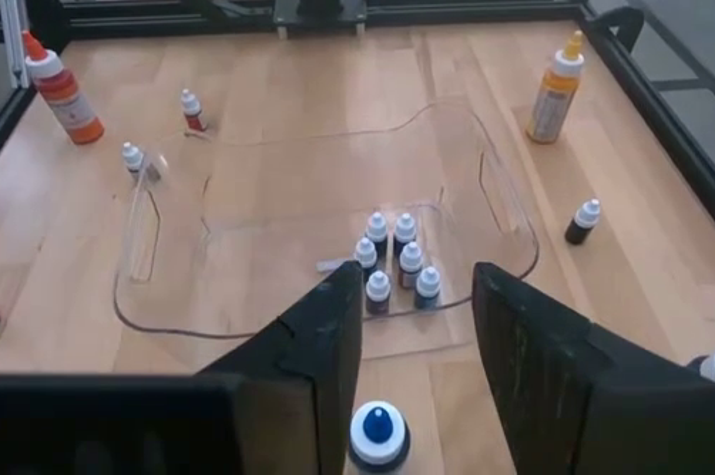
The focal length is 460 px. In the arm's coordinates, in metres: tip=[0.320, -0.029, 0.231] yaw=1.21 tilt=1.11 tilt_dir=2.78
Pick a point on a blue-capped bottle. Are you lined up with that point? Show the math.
Blue-capped bottle: at (379, 433)
Where the gripper would land if lowered straight down: below the image
Gap right in the image ≈ -0.008 m
Gap up in the image ≈ 0.017 m
Image right, in the arm's axes = (cos(yaw), sin(yaw)) = (cos(1.21), sin(1.21)) = (0.353, 0.936)
Image up, in the arm's axes = (-sin(yaw), cos(yaw)) = (-0.936, 0.353)
Move = gap right * image right + gap up * image up = -0.008 * (0.353, 0.936) + 0.017 * (-0.936, 0.353) = (-0.019, -0.001) m
Target = tip + move = (0.320, -0.029) + (-0.019, -0.001) = (0.301, -0.030) m
Distance to move = sqrt((-0.019)^2 + (-0.001)^2) = 0.019 m
Lined up (within 0.02 m)? 0.019 < 0.02, so yes
